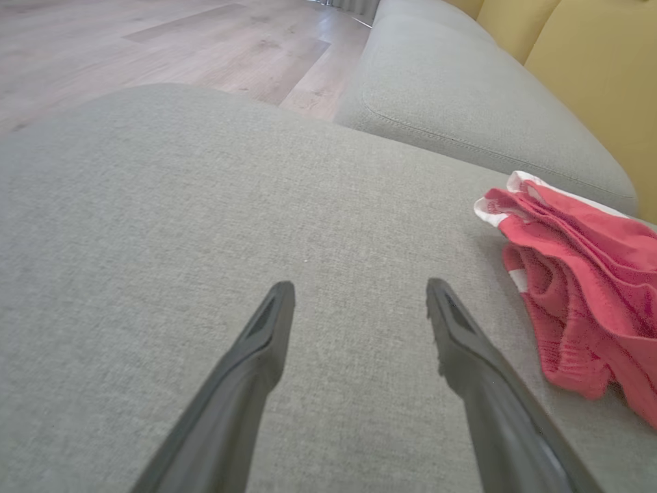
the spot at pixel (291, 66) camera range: 162.5 cm
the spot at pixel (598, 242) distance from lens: 17.3 cm
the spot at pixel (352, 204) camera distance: 24.6 cm
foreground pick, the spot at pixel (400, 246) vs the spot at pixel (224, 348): The spot at pixel (224, 348)
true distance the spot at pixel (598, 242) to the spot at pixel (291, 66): 171.0 cm
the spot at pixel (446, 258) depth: 21.8 cm
